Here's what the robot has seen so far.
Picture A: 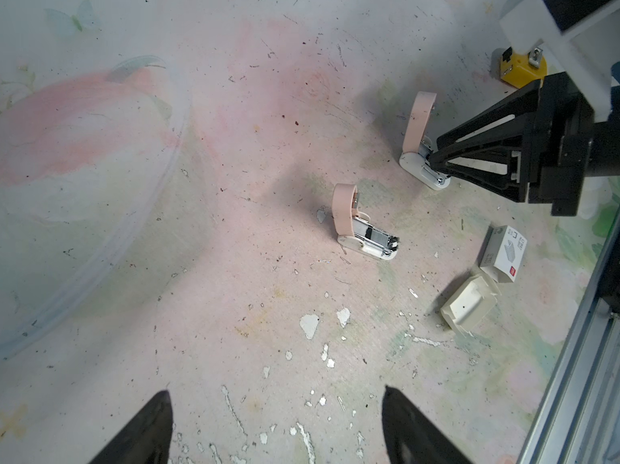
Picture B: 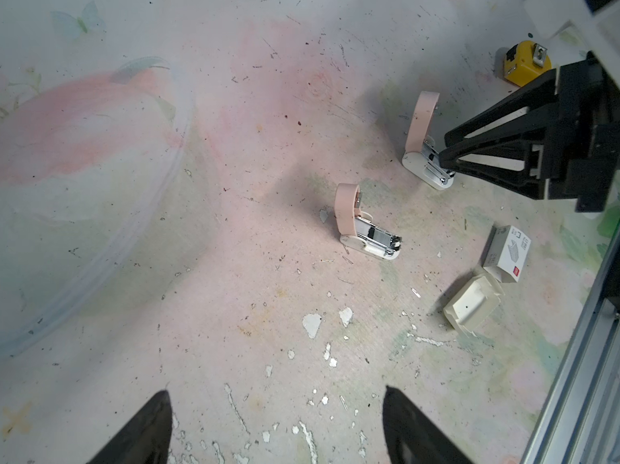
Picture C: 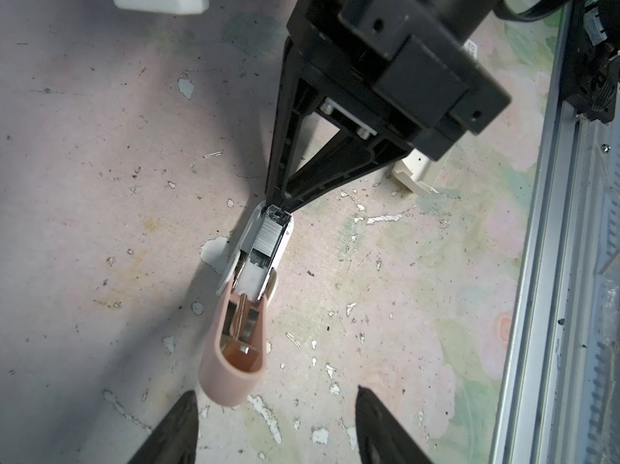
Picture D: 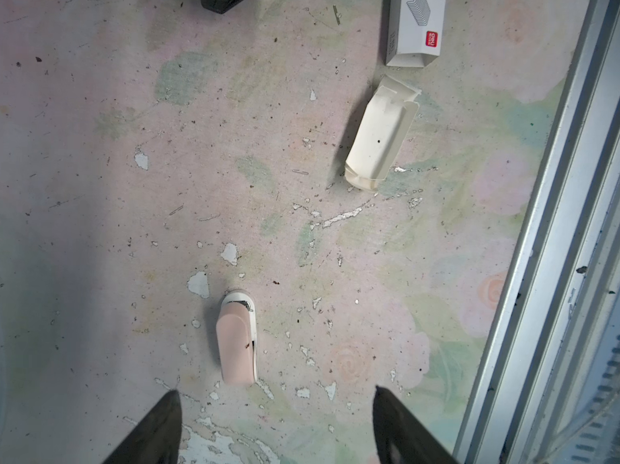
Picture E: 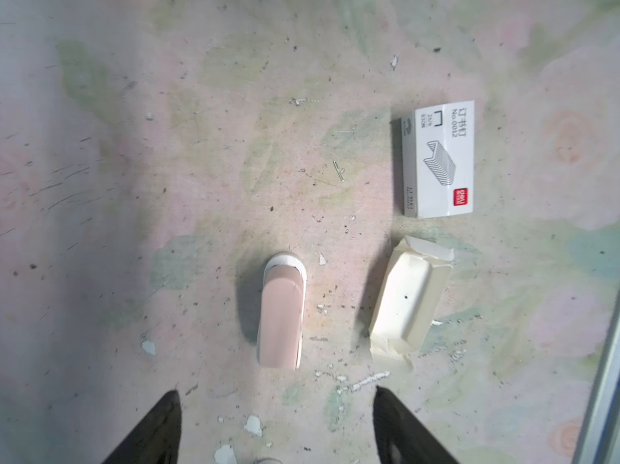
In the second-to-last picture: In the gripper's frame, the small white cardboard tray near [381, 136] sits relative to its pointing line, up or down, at 2.6 inches up.
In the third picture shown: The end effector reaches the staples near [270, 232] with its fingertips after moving 0.1 inches left, 0.8 inches up and 3.4 inches forward.
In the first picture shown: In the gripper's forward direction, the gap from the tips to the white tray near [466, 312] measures 6.4 inches.
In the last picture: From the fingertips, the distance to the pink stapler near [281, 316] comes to 2.4 inches.
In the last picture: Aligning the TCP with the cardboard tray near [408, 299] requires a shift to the right.
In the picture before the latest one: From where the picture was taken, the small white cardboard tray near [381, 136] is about 7.6 inches away.
